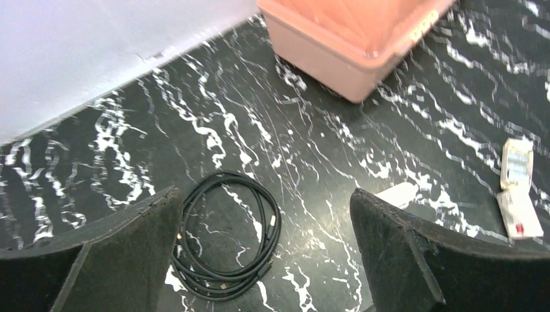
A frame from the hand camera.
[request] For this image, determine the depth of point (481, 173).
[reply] 14.9 inches
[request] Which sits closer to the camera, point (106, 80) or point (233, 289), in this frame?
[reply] Point (233, 289)
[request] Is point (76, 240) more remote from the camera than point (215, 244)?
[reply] No
